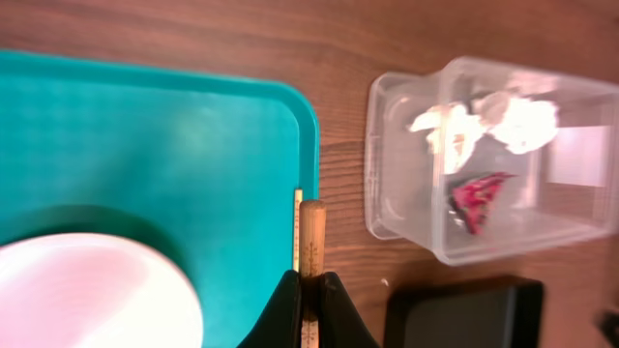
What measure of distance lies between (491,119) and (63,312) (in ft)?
1.560

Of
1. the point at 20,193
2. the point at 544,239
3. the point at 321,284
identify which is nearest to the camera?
the point at 321,284

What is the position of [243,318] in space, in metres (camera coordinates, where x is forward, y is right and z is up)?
(0.312, -0.067, -0.143)

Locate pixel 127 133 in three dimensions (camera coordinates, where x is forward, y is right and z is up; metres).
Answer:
(0.259, -0.152, 0.034)

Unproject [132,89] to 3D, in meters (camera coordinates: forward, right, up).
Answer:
(0.258, -0.147, 0.071)

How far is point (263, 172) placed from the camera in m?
0.310

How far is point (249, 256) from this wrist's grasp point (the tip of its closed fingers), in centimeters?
22.8

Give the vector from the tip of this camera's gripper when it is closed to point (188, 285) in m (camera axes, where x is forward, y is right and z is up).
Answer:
(0.171, -0.103, -0.061)

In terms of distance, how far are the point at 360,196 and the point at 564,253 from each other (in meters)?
0.457

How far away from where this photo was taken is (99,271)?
247 millimetres

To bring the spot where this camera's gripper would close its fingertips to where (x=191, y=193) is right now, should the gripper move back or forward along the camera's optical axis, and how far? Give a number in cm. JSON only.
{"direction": "forward", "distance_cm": 18.8}

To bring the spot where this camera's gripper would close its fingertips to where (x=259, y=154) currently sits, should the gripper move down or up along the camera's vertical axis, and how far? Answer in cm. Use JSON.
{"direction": "up", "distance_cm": 5.4}

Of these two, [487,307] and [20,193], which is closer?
[20,193]

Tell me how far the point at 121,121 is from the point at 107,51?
56 millimetres

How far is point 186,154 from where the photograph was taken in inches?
10.99

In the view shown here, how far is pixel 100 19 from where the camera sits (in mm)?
246

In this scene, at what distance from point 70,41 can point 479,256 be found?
39.9 cm

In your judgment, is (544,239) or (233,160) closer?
(233,160)

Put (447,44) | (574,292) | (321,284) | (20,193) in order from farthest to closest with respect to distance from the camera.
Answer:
(574,292), (447,44), (20,193), (321,284)

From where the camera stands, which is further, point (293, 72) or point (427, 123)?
point (427, 123)

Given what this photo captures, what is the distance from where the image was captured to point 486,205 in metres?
0.394

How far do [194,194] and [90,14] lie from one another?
0.164 metres

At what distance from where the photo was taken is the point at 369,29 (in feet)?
1.148

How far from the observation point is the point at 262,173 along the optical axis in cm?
31.0

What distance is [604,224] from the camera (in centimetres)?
42.6

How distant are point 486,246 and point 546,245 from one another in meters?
0.079

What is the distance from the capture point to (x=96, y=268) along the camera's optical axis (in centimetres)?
24.6
